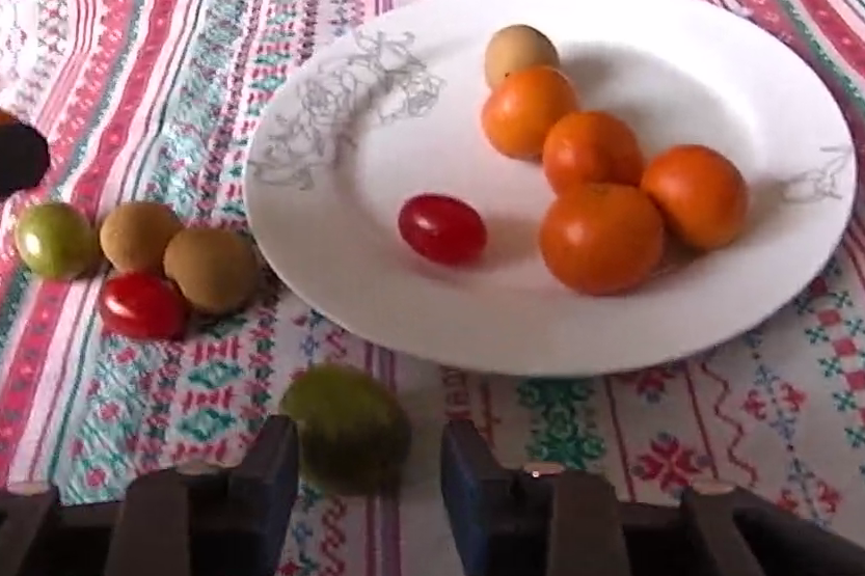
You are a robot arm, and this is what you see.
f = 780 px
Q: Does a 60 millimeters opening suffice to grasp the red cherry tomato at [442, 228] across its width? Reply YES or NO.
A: YES
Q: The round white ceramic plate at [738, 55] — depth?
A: ~26.0 centimeters
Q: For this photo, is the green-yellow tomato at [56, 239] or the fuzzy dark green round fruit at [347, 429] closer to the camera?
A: the fuzzy dark green round fruit
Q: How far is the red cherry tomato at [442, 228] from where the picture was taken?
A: ~21.6 centimeters
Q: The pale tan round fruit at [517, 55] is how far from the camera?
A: ~25.9 centimeters
